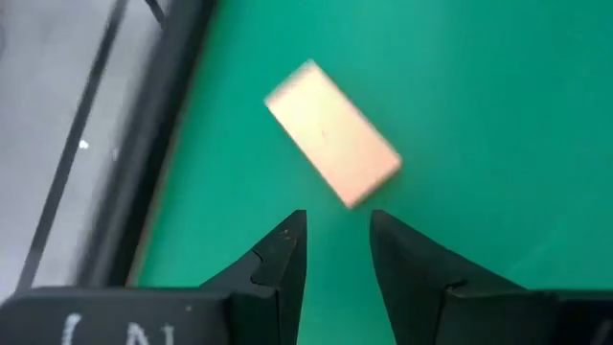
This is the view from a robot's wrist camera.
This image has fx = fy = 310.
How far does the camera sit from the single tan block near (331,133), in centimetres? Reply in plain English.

The camera is separated from the single tan block near (331,133) by 12.7 cm.

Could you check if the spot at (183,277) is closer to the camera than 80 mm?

No

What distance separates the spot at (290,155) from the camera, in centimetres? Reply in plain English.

The estimated depth of the spot at (290,155) from the camera is 14.2 cm.

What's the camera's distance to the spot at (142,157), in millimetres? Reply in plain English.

The spot at (142,157) has a depth from the camera of 153 mm.

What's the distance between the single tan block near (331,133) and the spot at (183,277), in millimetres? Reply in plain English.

The straight-line distance between the single tan block near (331,133) and the spot at (183,277) is 96 mm.

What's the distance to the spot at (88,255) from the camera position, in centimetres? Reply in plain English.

Measured from the camera, the spot at (88,255) is 14.3 cm away.

